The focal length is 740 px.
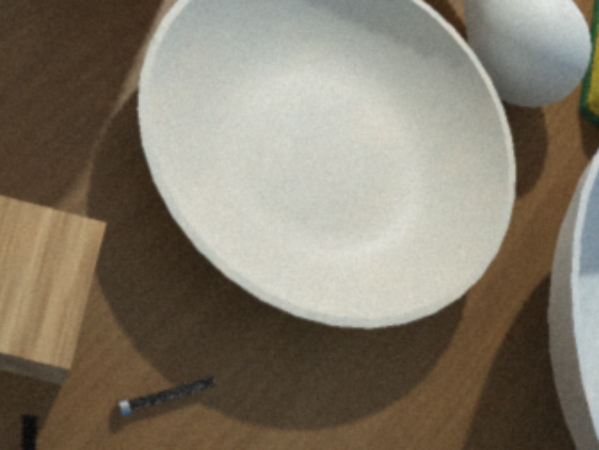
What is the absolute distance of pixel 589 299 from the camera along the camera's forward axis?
29.6 centimetres

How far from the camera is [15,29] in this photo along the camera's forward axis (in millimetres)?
250

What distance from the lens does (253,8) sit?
0.268 m

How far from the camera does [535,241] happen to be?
30.0 centimetres

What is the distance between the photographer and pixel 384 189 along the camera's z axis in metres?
0.276

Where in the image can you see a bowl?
(327,141)

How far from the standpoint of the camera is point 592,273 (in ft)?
0.984

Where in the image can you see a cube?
(11, 285)

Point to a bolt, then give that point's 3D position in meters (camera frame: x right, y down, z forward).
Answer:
(162, 395), at (-0.042, 0.053, 0.224)

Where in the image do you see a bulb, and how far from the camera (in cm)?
(514,20), 27.5 cm

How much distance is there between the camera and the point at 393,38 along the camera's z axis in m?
0.287

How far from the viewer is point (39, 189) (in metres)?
0.235
